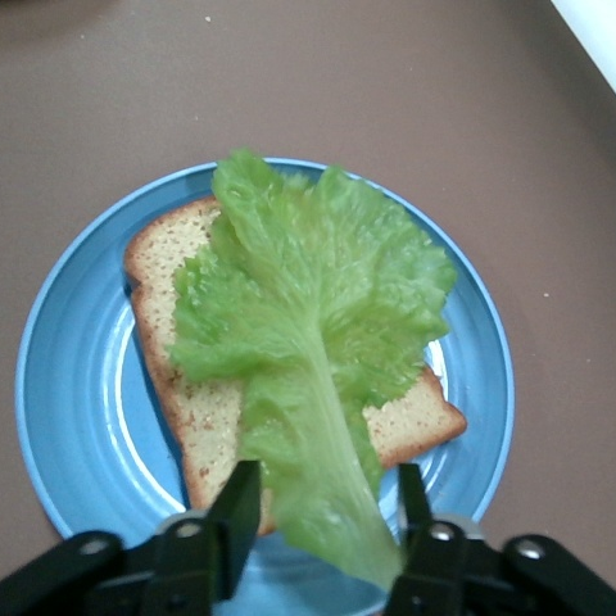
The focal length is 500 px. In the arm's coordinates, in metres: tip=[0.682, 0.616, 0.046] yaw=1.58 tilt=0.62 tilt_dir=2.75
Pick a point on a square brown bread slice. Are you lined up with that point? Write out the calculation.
Square brown bread slice: pixel (207, 424)
Spot straight below the gripper: (330, 490)
Error right in the picture ≈ -0.042 m
Error up in the picture ≈ 0.025 m
Picture right, in the arm's axes = (cos(yaw), sin(yaw)) = (cos(1.58), sin(1.58)) = (-0.009, 1.000)
Picture up, in the arm's axes = (-sin(yaw), cos(yaw)) = (-1.000, -0.009)
Move = error right × picture right + error up × picture up = -0.042 × (-0.009, 1.000) + 0.025 × (-1.000, -0.009) = (-0.025, -0.042) m
New position = tip + move = (0.682, 0.616) + (-0.025, -0.042) = (0.657, 0.574) m
Distance to move = √((-0.025)² + (-0.042)²) = 0.049 m
Lined up (within 0.02 m)? 0.049 ≥ 0.02, so no
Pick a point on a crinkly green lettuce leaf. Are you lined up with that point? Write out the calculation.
Crinkly green lettuce leaf: pixel (309, 372)
Spot straight below the gripper: (330, 490)
Error right in the picture ≈ -0.009 m
Error up in the picture ≈ 0.039 m
Picture right, in the arm's axes = (cos(yaw), sin(yaw)) = (cos(1.58), sin(1.58)) = (-0.009, 1.000)
Picture up, in the arm's axes = (-sin(yaw), cos(yaw)) = (-1.000, -0.009)
Move = error right × picture right + error up × picture up = -0.009 × (-0.009, 1.000) + 0.039 × (-1.000, -0.009) = (-0.039, -0.009) m
New position = tip + move = (0.682, 0.616) + (-0.039, -0.009) = (0.643, 0.607) m
Distance to move = √((-0.039)² + (-0.009)²) = 0.040 m
Lined up (within 0.02 m)? 0.040 ≥ 0.02, so no
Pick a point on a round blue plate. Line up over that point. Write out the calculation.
Round blue plate: pixel (66, 384)
Spot straight below the gripper: (330, 490)
Error right in the picture ≈ -0.096 m
Error up in the picture ≈ 0.040 m
Picture right, in the arm's axes = (cos(yaw), sin(yaw)) = (cos(1.58), sin(1.58)) = (-0.009, 1.000)
Picture up, in the arm's axes = (-sin(yaw), cos(yaw)) = (-1.000, -0.009)
Move = error right × picture right + error up × picture up = -0.096 × (-0.009, 1.000) + 0.040 × (-1.000, -0.009) = (-0.039, -0.096) m
New position = tip + move = (0.682, 0.616) + (-0.039, -0.096) = (0.643, 0.520) m
Distance to move = √((-0.039)² + (-0.096)²) = 0.104 m
Lined up before the move (within 0.02 m)? 0.104 ≥ 0.02, so no
